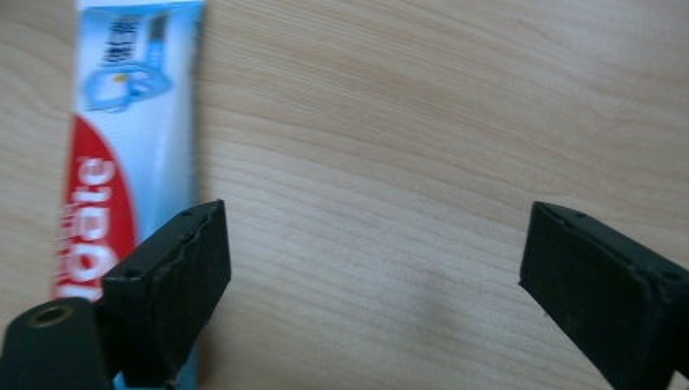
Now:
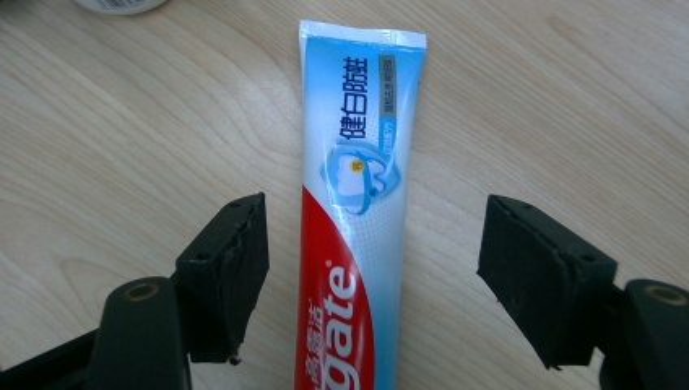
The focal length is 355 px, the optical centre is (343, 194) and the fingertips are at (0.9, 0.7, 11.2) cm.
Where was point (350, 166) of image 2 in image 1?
[112, 79]
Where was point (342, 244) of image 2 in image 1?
[95, 140]
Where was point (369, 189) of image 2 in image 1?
[131, 91]
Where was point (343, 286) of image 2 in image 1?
[96, 174]
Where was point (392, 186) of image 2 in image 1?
[161, 89]
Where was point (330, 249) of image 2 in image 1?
[84, 148]
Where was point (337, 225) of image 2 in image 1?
[92, 125]
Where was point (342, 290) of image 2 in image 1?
[94, 177]
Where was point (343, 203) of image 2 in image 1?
[99, 107]
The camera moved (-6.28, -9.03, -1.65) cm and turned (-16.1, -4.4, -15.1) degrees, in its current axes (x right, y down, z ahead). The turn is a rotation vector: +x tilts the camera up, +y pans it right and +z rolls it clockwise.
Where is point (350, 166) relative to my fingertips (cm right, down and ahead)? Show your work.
Match in image 1: (112, 79)
Lens distortion: small
With the camera's turn undone = (112, 79) rotated by (16.1, 4.4, 15.1) degrees = (170, -100)
Disparity in y = -100 - 166 = -266 px
Pixels from centre = -100 - 194 = -294 px
Depth = (focal length * move down - pixels from centre * move ahead) / disparity = (355 * (-9.03) - (-294) * (-1.65)) / (-266) = (-3205.65 - 485.1) / (-266) = -3690.75 / (-266) = 13.9 cm
Right of the camera = (x - centre x) * depth / focal length = (350 - 343) * 13.9 / 355 = 0.3 cm
Down from the camera = (y - centre y) * depth / focal length = (166 - 194) * 13.9 / 355 = -1.1 cm
From the fingertips = (right, down, depth) - fingertips = (0.3, -1.1, 13.9) - (0.9, 0.7, 11.2) = (-0.6, -1.8, 2.7) cm
Between the fingers? no
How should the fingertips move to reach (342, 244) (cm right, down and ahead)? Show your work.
Match in image 1: (95, 140)
Lens distortion: small
With the camera's turn undone = (95, 140) rotated by (16.1, 4.4, 15.1) degrees = (146, -29)
Disparity in y = -29 - 244 = -273 px
Pixels from centre = -29 - 194 = -223 px
Depth = (focal length * move down - pixels from centre * move ahead) / disparity = (355 * (-9.03) - (-223) * (-1.65)) / (-273) = (-3205.65 - 367.95) / (-273) = -3573.6 / (-273) = 13.1 cm
Right of the camera = (x - centre x) * depth / focal length = (342 - 343) * 13.1 / 355 = 0.0 cm
Down from the camera = (y - centre y) * depth / focal length = (244 - 194) * 13.1 / 355 = 1.8 cm
From the fingertips = (right, down, depth) - fingertips = (0.0, 1.8, 13.1) - (0.9, 0.7, 11.2) = (-0.9, 1.1, 1.9) cm
Between the fingers? maybe
